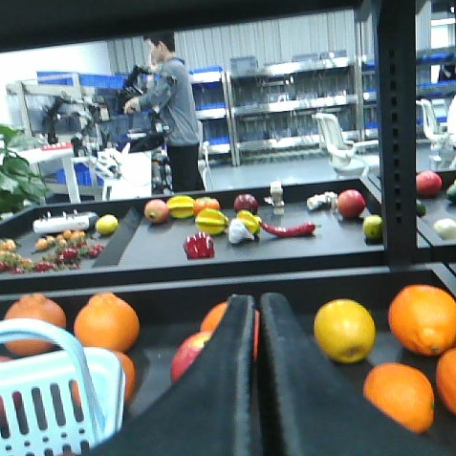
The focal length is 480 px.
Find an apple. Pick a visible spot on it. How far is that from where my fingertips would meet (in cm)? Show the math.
Where the fingertips would meet: pixel (252, 333), depth ≈ 12.0 cm
Apple: pixel (352, 203), depth ≈ 128.8 cm
Forward = object depth − fingertip depth = 128.8 − 12.0 = 116.8 cm
Right of the fingertips ≈ 26.9 cm
Down from the fingertips ≈ -6.1 cm
Distance = √(forward² + right² + down²) = √(116.8² + 26.9² + (-6.1)²) = 120.0 cm
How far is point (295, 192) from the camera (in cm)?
154.2
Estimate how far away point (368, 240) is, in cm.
112.5
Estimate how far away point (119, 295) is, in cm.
84.9
